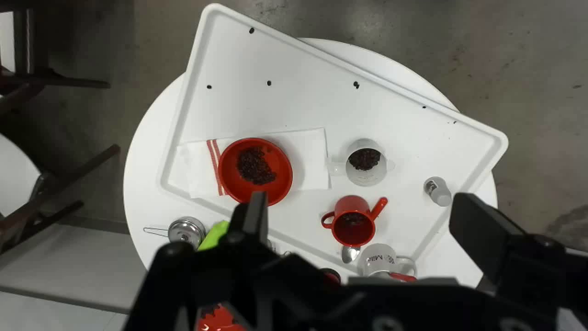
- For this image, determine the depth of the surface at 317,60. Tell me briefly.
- Roughly 67.5 cm from the viewpoint.
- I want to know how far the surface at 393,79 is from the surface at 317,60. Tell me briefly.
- Best guess: 15.6 cm.
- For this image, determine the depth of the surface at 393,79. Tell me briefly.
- Roughly 66.7 cm.
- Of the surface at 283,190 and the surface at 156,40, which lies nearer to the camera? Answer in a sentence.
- The surface at 283,190 is nearer.
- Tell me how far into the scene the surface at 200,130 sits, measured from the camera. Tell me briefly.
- Looks like 77.2 cm.
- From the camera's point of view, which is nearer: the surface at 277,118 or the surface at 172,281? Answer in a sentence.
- The surface at 172,281 is closer.
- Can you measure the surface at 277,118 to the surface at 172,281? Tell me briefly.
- Estimated: 65.4 cm.
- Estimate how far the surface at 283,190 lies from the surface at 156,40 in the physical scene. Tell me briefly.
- ~113.4 cm
